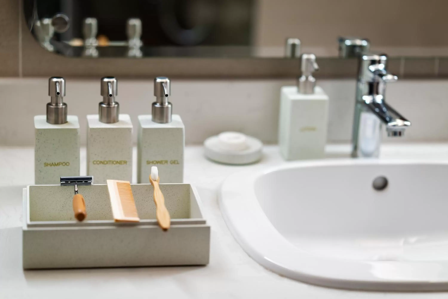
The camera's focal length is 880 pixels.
(1) Any idea how far the soap dispenser pump at pixel (56, 138) is from the soap dish at pixel (233, 148) in meters? Round it.
Solution: Around 0.3 metres, point to point.
(2) Which is the more distant of the soap dispenser at pixel (161, 138) and the bamboo toothbrush at pixel (159, 201)?
Solution: The soap dispenser is more distant.
(3) Report the depth value at the soap dish. [meters] Round it.
Solution: It's 1.5 metres away.
(4) Report the longest visible dimension of the soap dish. [meters] Round it.
Solution: around 0.1 metres
(5) What distance is the wooden comb from the camera at in meters? Round it.
Solution: I'd say 1.1 metres.
